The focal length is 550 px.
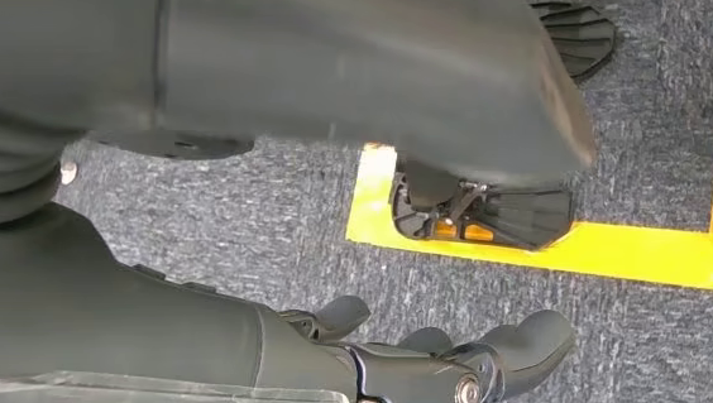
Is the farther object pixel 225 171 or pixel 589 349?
pixel 225 171

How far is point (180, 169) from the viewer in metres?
1.074

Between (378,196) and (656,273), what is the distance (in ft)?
1.269

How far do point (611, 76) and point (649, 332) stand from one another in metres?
0.310

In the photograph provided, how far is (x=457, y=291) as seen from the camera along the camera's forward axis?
69.7 cm

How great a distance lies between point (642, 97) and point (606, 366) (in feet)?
1.041

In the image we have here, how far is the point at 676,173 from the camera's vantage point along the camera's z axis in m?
0.571

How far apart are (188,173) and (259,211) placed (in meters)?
0.207

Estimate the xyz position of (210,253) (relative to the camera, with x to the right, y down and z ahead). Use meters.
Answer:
(-0.247, 0.089, 0.976)

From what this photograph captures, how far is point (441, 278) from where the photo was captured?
71.4 cm

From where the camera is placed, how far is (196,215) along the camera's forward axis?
3.334 ft

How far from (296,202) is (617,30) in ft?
1.739

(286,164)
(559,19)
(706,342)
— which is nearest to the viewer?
(706,342)

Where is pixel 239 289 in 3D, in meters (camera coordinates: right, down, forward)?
(-0.186, 0.144, 0.917)

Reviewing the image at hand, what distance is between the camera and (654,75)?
0.609 meters

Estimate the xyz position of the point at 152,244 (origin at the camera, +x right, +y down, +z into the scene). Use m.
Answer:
(-0.376, 0.080, 1.070)

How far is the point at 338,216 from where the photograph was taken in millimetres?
833

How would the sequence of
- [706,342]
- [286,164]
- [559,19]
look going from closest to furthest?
1. [706,342]
2. [559,19]
3. [286,164]

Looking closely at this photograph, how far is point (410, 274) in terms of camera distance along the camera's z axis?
2.435ft

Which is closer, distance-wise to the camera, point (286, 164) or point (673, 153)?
point (673, 153)

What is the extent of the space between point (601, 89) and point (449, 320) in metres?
0.350

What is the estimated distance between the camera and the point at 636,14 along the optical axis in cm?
63.7

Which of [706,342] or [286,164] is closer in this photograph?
[706,342]
